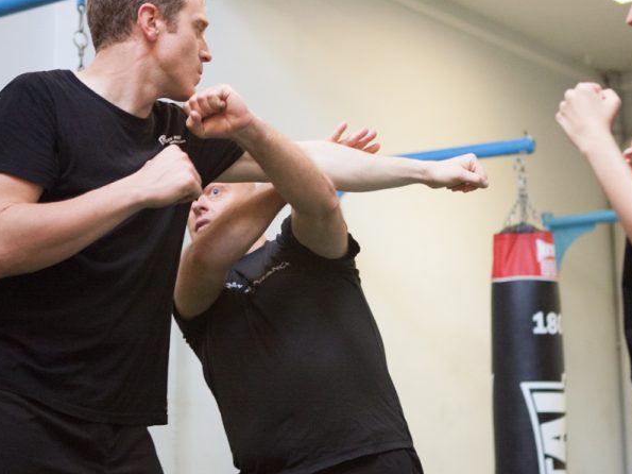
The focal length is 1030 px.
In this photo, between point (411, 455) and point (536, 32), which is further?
point (536, 32)

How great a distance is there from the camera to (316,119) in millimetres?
4997

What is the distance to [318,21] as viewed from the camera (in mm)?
5107

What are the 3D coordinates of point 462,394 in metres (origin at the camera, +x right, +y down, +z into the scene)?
(0.81, 0.87, 5.70)

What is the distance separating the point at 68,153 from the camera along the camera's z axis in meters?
1.97

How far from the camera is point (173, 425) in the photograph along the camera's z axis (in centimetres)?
398

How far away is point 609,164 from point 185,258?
124 centimetres

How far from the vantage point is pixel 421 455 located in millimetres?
5322

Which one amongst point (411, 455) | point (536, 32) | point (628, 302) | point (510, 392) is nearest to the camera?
point (628, 302)

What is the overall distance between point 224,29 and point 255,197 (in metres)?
2.28

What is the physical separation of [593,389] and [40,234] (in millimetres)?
5548

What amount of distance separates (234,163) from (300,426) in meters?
0.62

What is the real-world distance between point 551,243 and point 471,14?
6.86ft

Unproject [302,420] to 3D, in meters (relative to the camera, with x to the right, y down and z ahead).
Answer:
(-0.03, 0.41, 2.33)

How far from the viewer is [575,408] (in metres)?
6.53

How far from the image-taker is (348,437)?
7.56 ft

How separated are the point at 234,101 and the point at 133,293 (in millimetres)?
430

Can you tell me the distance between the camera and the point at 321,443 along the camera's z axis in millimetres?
2310

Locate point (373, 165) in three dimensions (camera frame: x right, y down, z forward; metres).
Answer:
(0.13, -0.17, 2.41)

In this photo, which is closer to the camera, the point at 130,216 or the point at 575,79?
the point at 130,216

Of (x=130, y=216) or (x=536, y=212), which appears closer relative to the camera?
(x=130, y=216)

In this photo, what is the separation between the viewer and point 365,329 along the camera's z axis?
8.07 ft

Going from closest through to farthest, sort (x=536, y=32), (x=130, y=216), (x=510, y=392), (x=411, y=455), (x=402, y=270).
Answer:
(x=130, y=216) → (x=411, y=455) → (x=510, y=392) → (x=402, y=270) → (x=536, y=32)
